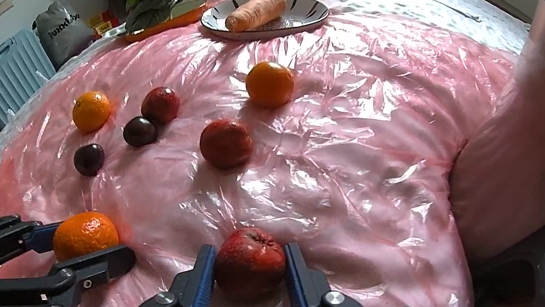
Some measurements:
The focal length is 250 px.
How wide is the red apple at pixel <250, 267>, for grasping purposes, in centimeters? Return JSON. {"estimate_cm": 3.4}
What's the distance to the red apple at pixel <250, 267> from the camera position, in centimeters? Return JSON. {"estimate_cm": 10.0}
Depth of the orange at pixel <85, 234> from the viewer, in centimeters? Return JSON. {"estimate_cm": 11.9}
